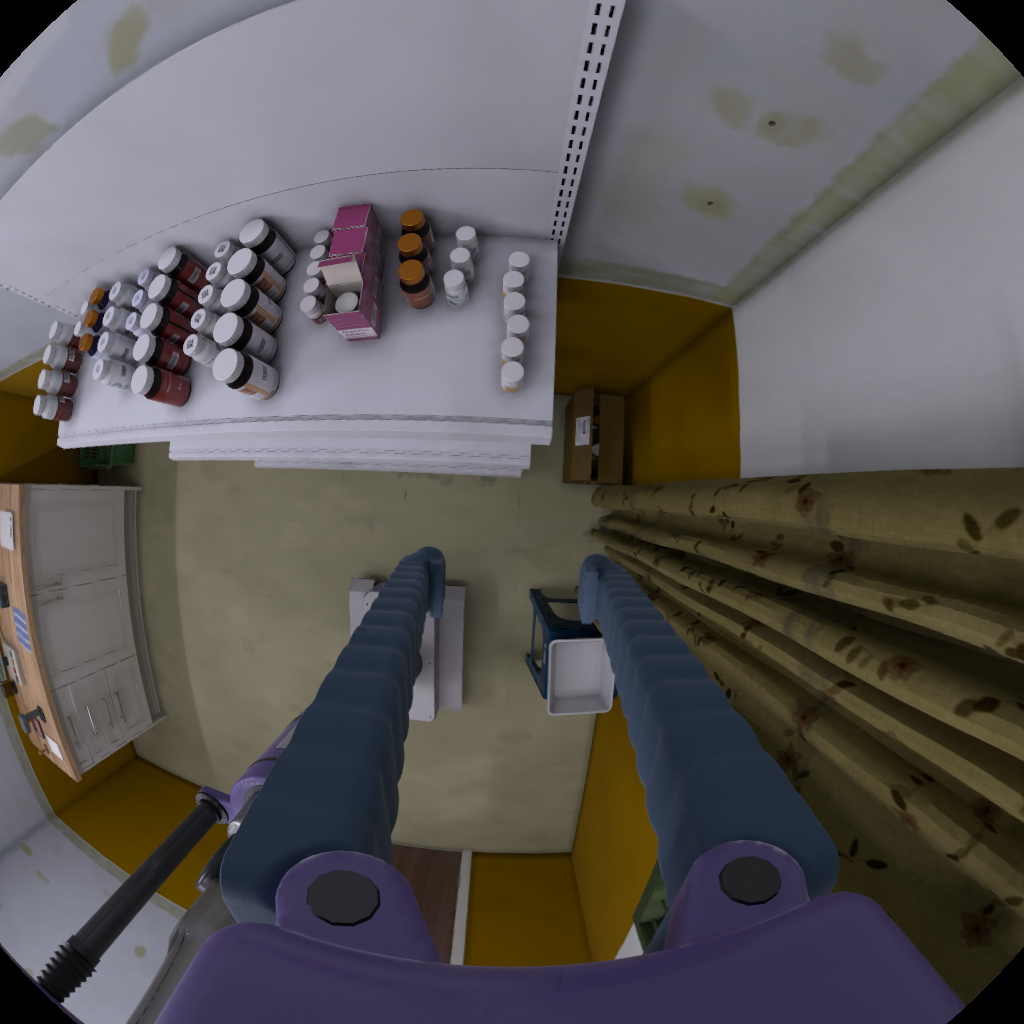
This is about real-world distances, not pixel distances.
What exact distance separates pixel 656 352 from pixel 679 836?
1261 mm

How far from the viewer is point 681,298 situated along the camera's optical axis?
76.8 centimetres

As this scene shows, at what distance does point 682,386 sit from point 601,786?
166.1 centimetres

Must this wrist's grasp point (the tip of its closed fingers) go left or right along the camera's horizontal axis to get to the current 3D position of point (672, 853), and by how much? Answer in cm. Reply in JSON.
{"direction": "right", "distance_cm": 3.3}

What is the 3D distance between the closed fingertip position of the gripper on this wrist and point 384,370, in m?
0.416

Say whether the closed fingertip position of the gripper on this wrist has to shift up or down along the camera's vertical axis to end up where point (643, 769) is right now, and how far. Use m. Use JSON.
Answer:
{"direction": "down", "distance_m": 0.021}

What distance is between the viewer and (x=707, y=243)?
549 millimetres

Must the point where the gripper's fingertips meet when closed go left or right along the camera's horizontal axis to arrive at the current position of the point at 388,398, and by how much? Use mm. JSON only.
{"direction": "left", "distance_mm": 181}

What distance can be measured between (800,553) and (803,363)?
32.7 centimetres

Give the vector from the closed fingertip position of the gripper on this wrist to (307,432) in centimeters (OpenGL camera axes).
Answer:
(-31.7, 17.7, -26.7)

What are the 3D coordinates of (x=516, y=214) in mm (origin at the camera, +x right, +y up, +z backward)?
(7, 446, -494)

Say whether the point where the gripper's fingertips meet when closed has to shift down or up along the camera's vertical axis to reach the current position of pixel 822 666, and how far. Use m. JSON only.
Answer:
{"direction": "down", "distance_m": 0.156}

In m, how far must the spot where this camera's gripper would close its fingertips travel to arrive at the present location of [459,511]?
1.458

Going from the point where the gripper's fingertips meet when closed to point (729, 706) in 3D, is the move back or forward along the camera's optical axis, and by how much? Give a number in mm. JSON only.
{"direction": "back", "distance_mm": 209}

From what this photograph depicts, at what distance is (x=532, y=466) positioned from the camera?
173.8 centimetres

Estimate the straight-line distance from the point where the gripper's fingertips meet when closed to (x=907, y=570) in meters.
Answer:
0.458

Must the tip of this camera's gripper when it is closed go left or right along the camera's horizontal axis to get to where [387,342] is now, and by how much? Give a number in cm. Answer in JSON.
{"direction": "left", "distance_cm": 18.9}

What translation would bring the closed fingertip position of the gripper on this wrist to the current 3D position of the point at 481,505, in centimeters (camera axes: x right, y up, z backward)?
(-13.2, 8.1, -144.0)

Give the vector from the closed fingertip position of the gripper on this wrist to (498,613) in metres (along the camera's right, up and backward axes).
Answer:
(-0.060, -0.396, -1.456)

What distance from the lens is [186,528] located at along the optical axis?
1.708m
